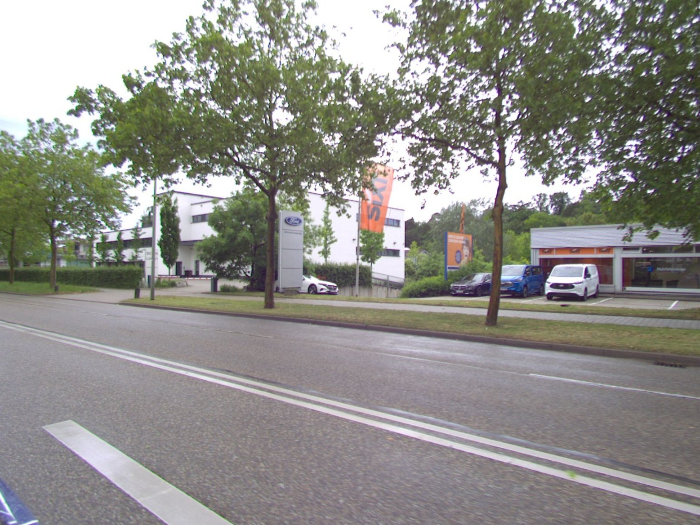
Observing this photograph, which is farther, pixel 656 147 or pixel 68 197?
pixel 68 197

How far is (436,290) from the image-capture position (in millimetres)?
29658

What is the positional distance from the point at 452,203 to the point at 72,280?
5894 cm

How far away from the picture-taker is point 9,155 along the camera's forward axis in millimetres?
31555

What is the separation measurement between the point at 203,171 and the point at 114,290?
2746 cm

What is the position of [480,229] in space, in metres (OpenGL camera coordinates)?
(21.70, 5.30, -74.48)

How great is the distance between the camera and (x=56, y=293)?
3121cm

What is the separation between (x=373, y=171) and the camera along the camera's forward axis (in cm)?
1602

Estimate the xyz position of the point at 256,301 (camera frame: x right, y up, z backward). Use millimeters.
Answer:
(-4674, -1910, -22282)

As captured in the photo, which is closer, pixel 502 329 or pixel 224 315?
pixel 502 329

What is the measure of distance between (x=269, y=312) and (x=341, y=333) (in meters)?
5.77

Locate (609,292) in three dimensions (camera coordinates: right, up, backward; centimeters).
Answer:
(1625, -185, -2813)

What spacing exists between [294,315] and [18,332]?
7.68 meters

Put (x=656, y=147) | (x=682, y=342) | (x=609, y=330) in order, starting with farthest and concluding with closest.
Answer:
(x=656, y=147) → (x=609, y=330) → (x=682, y=342)

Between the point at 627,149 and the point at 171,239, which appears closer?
the point at 627,149

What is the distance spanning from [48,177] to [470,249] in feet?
97.1

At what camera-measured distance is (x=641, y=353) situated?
876 centimetres

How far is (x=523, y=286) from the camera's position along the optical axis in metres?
25.9

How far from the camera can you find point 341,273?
35679 mm

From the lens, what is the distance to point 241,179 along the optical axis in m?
20.0

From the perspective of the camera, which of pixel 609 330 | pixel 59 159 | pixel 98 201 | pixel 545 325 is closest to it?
pixel 609 330

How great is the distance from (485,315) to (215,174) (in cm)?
978

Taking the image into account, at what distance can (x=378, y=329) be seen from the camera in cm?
1258
